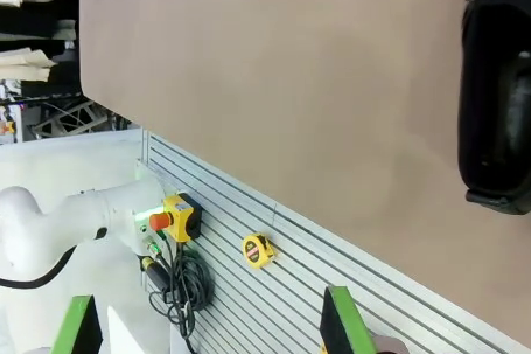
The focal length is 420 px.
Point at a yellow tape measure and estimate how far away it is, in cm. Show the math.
Pixel: (258, 252)
Edges: (250, 235), (264, 264)
Size in pixels = sqrt((264 - 250)^2 + (264 - 235)^2) = 32 px
Physical size: about 5.8 cm
Depth = focal length * physical size / size in pixels = 420 * 5.8 / 32 = 76.1 cm
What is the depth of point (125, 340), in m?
1.251
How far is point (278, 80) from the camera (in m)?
0.451
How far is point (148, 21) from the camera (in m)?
0.679
